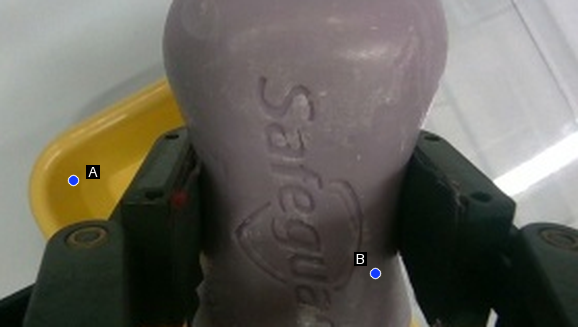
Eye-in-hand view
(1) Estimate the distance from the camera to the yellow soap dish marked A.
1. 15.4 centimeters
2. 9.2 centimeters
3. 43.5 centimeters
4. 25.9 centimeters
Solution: 1
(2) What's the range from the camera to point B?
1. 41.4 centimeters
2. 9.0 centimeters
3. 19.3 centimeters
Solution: 2
